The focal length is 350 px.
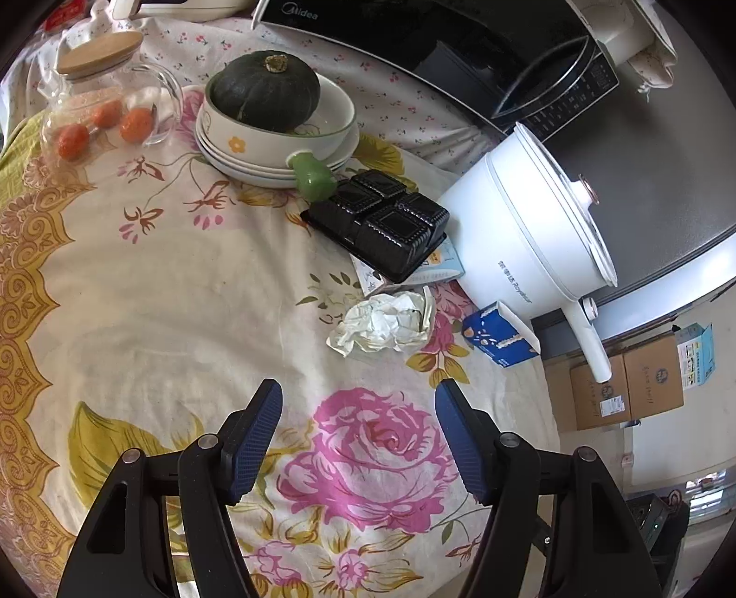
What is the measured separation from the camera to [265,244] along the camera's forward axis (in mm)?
246

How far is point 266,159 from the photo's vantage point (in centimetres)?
22.3

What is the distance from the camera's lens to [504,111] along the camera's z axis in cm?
34.5

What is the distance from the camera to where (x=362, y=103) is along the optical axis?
0.362 meters

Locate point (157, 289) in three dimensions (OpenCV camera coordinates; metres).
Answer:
(-0.158, -0.009, 0.185)

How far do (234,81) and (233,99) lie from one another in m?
0.019

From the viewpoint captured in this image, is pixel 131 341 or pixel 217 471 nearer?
pixel 217 471

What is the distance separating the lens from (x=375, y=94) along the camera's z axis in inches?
13.83

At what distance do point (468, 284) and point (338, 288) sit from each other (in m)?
0.159

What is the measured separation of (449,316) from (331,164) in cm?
20.8

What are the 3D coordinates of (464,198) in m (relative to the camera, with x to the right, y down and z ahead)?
(0.113, -0.117, 0.324)

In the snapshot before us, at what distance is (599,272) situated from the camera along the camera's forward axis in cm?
24.0

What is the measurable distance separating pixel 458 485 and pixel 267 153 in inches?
14.01

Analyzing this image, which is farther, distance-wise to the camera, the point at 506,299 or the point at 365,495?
the point at 506,299

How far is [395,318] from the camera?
8.56 inches

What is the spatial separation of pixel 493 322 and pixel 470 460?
0.870ft

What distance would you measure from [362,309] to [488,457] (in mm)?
177

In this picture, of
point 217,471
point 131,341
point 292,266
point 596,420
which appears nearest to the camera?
point 217,471

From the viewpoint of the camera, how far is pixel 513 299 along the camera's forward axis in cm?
31.4

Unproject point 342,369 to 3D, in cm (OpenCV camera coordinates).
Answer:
(-2.1, 5.7, 23.6)

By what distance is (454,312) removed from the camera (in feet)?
1.129

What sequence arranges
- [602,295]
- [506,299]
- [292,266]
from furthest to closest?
[602,295]
[506,299]
[292,266]

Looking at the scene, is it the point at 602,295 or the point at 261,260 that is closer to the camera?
the point at 261,260
